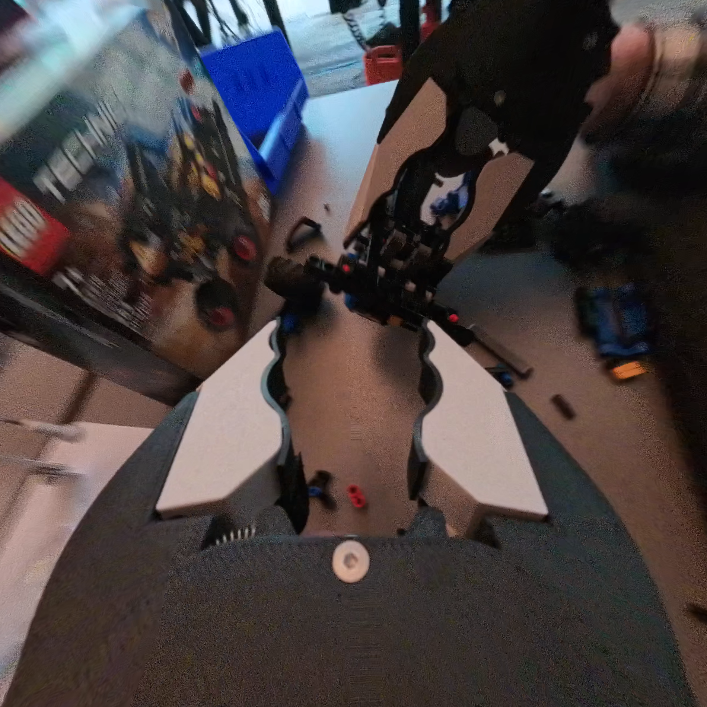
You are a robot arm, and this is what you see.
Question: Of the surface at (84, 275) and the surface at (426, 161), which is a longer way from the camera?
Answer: It would be the surface at (426, 161).

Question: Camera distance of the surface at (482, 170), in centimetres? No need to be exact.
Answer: 18 centimetres.

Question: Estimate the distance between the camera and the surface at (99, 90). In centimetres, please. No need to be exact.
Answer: Approximately 17 centimetres.

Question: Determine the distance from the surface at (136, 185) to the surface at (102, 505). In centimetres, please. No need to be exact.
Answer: The distance is about 21 centimetres.

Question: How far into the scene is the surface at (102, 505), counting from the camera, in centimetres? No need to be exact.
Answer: Maybe 6 centimetres.

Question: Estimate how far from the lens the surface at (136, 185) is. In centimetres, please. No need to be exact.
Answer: Maybe 19 centimetres.

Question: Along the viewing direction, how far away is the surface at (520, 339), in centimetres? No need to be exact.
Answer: Its depth is about 23 centimetres.

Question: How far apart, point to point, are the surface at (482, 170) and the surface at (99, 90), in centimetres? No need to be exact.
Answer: Roughly 23 centimetres in a straight line.

